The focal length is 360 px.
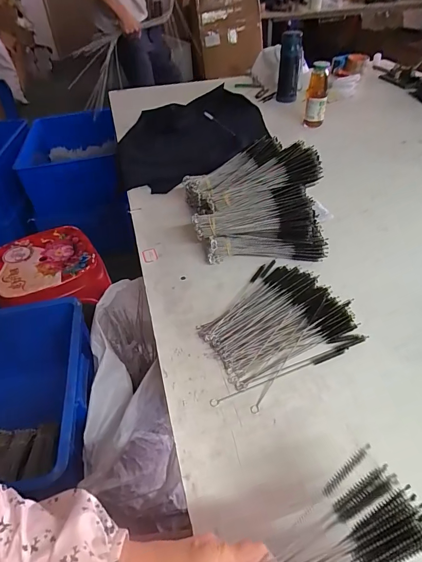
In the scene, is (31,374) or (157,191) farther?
(31,374)

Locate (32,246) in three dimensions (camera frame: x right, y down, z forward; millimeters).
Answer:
(-530, -103, 1082)

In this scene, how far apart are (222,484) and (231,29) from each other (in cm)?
258.6

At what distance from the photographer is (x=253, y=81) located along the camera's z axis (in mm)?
1353

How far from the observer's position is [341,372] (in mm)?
472

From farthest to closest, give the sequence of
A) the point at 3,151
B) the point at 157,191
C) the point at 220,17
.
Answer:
the point at 220,17 → the point at 3,151 → the point at 157,191

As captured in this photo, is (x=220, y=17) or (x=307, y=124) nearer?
(x=307, y=124)

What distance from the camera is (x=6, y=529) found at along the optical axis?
270 mm

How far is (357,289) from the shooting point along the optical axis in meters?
0.565

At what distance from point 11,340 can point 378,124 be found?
3.777 ft

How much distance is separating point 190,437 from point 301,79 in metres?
1.246

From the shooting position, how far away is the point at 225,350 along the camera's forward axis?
0.493 meters

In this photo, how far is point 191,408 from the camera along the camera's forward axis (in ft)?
1.477

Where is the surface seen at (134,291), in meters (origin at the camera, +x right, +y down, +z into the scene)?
(-0.181, 0.025, 0.857)

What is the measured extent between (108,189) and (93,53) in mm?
646

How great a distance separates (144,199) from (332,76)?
39.50 inches

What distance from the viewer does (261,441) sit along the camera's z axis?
1.353 ft

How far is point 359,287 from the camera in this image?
56.8 cm

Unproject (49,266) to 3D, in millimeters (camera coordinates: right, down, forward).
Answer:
(-449, -41, 1015)

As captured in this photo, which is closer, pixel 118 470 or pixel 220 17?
pixel 118 470

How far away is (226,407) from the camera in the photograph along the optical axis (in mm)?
447

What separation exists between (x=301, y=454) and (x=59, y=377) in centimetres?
79.9

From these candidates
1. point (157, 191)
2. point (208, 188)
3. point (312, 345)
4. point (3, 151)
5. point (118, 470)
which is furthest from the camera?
point (3, 151)
